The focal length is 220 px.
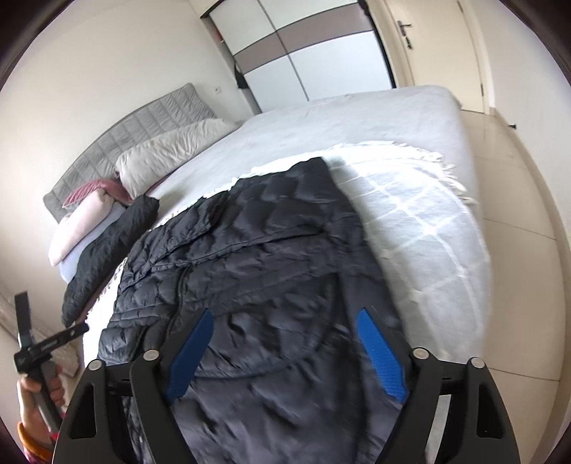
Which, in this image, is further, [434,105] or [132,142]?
[132,142]

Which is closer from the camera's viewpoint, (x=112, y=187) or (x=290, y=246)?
(x=290, y=246)

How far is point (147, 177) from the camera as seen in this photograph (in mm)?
1201

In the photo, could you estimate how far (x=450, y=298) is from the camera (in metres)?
0.180

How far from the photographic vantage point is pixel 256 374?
0.606ft

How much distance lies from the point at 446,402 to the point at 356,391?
10.0 centimetres

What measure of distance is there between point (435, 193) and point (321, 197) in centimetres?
18.7

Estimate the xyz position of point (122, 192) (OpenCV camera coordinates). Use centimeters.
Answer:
(-110.8, -39.0, 115.1)

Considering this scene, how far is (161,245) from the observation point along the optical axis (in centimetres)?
43.1

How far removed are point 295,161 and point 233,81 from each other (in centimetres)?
242.8

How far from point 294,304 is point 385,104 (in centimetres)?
91.4

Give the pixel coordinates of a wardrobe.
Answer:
(314, 60)

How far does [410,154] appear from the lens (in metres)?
0.361

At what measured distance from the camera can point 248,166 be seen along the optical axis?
73.2 centimetres

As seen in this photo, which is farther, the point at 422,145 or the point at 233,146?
the point at 233,146

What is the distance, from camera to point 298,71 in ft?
5.479

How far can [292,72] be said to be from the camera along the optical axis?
1.708m

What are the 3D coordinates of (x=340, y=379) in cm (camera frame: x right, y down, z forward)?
(4.3, 10.2, 14.9)
